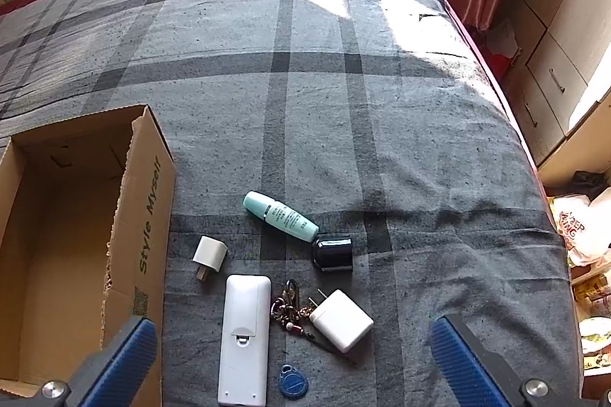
Is a small leftward camera yaw a good way to centre the box @ (76, 213)? Answer in JSON.
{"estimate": "yes"}
Sweeping a sheet leftward across the whole view, which ends up covered first: the black cap @ (331, 250) or the small white plug @ (211, 252)? Answer in JSON.
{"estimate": "the black cap"}
Copying the photo's arrangement of the small white plug @ (211, 252) and the black cap @ (331, 250) onto a shelf, which side would the small white plug @ (211, 252) occupy, left or right? Answer in JSON.
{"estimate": "left"}
